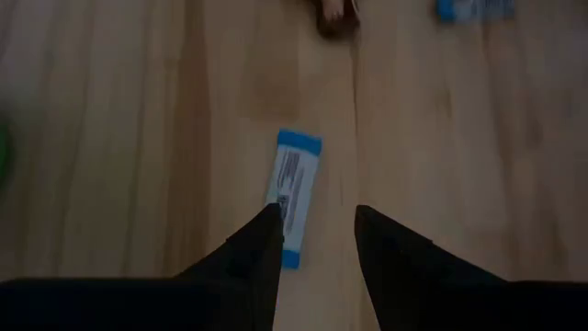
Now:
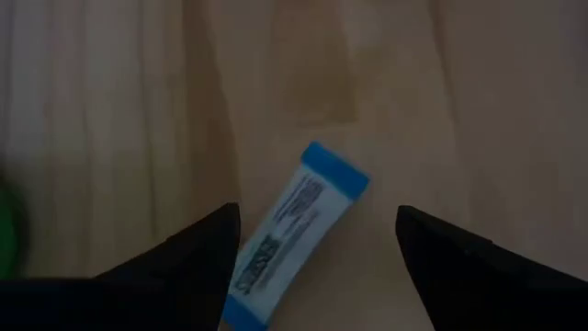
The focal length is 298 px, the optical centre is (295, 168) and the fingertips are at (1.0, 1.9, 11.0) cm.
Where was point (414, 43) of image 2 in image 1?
[340, 80]
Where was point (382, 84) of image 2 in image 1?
[317, 100]
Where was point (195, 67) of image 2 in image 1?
[190, 59]
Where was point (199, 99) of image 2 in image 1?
[190, 82]
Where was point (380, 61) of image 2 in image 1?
[318, 86]
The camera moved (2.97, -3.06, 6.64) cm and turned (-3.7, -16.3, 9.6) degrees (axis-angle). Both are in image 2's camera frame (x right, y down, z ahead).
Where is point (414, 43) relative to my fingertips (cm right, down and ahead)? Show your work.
In image 1: (340, 80)
Lens distortion: small
With the camera's turn undone = (340, 80) rotated by (3.7, 16.3, -9.6) degrees = (416, 36)
Disparity in y = 36 - 43 = -7 px, too small to triangulate
Depth: about 15.3 cm
Right of the camera = (x - centre x) * depth / focal length = (414 - 295) * 15.3 / 298 = 6.1 cm
Down from the camera = (y - centre y) * depth / focal length = (43 - 168) * 15.3 / 298 = -6.4 cm
From the fingertips = (right, down, depth) - fingertips = (6.1, -6.4, 15.3) - (1.0, 1.9, 11.0) = (5.1, -8.3, 4.3) cm
Would closing now pinch that exact spot? no
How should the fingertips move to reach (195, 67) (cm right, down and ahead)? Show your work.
In image 1: (190, 59)
Lens distortion: small
With the camera's turn undone = (190, 59) rotated by (3.7, 16.3, -9.6) degrees = (260, 56)
Disparity in x = 260 - 195 = 65 px
Pixels from centre = 260 - 295 = -35 px
Depth = (focal length * move right - pixels from centre * move ahead) / disparity = (298 * 2.97 - (-35) * 6.64) / 65 = (885.06 - (-232.4)) / 65 = 1117.46 / 65 = 17.2 cm
Right of the camera = (x - centre x) * depth / focal length = (195 - 295) * 17.2 / 298 = -5.8 cm
Down from the camera = (y - centre y) * depth / focal length = (67 - 168) * 17.2 / 298 = -5.8 cm
From the fingertips = (right, down, depth) - fingertips = (-5.8, -5.8, 17.2) - (1.0, 1.9, 11.0) = (-6.8, -7.7, 6.2) cm
Would closing now pinch that exact spot? no
